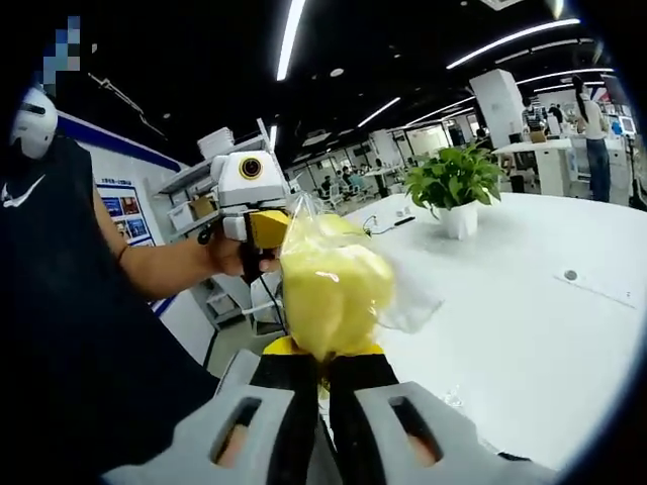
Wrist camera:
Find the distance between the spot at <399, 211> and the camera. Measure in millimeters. 1195 mm
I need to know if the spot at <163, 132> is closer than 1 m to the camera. no
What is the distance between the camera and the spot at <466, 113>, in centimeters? 408.9 cm
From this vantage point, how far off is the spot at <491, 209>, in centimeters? 72.3 cm
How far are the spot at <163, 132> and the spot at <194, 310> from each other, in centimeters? 264.9 cm
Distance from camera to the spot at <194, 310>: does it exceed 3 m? no
